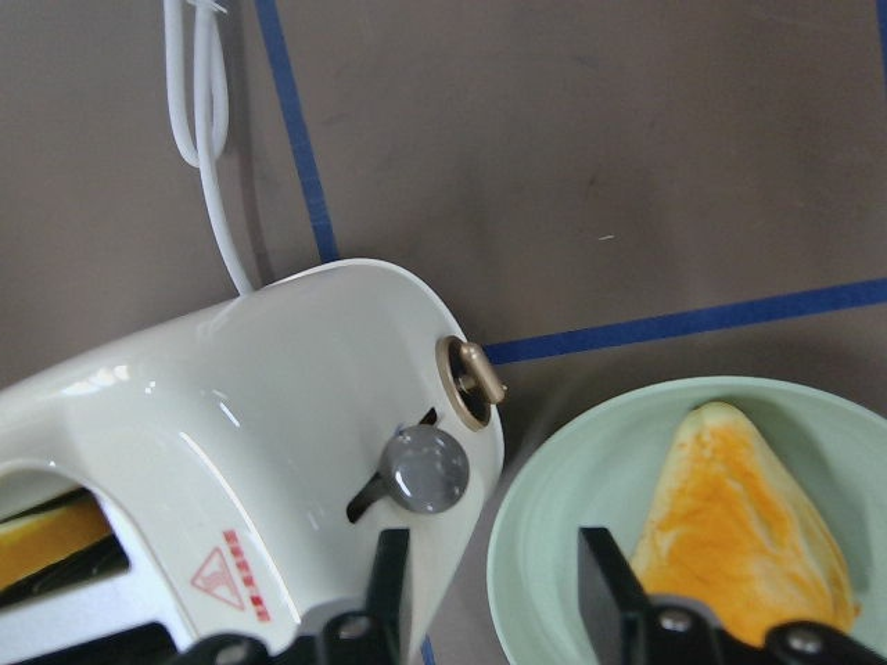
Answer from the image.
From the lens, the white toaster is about 15 cm away.
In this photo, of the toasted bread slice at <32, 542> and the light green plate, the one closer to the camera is the toasted bread slice.
